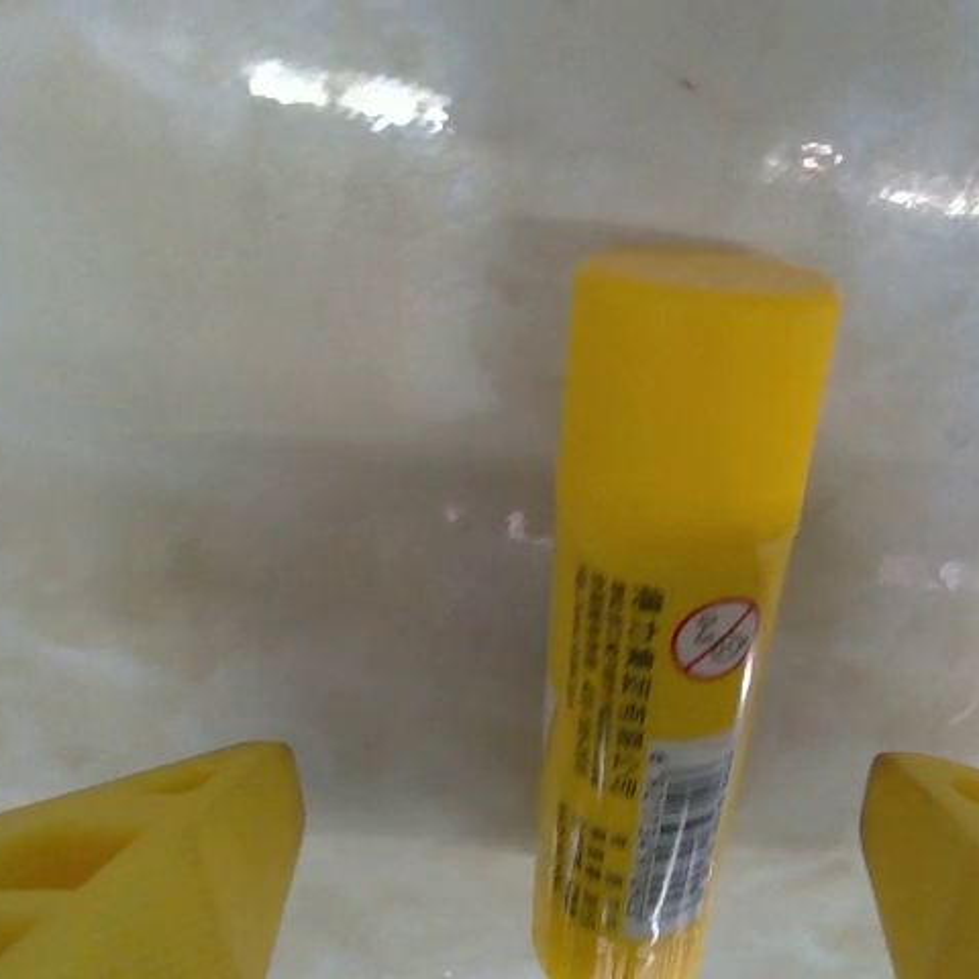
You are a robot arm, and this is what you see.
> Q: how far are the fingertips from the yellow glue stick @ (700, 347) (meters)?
Approximately 0.054 m.
